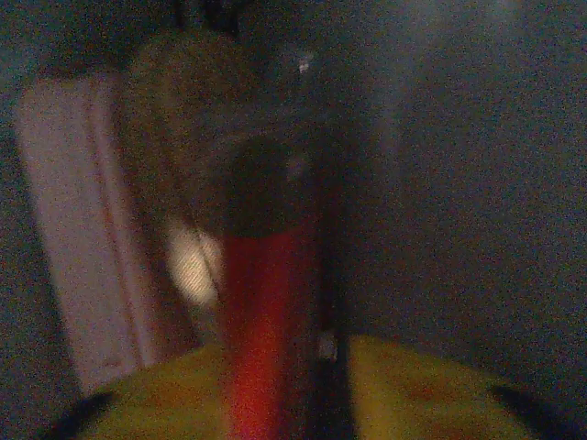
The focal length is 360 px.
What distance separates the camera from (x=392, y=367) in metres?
0.072

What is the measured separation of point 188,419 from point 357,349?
41mm

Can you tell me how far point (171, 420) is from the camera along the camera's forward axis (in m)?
0.058

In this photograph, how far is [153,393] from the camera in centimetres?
6.5

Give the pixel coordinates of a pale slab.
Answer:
(74,230)

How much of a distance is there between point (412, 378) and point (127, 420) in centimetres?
5.2

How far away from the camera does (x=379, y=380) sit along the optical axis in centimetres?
6.8

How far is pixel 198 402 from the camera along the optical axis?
0.199ft

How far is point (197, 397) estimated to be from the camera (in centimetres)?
6.3

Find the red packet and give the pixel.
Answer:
(267,340)

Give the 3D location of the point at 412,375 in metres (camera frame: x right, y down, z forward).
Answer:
(0.023, 0.031, 0.070)

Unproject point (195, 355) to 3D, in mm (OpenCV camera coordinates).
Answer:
(-22, 30, 78)

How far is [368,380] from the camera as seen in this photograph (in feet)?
0.236

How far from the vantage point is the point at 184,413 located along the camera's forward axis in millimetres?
58
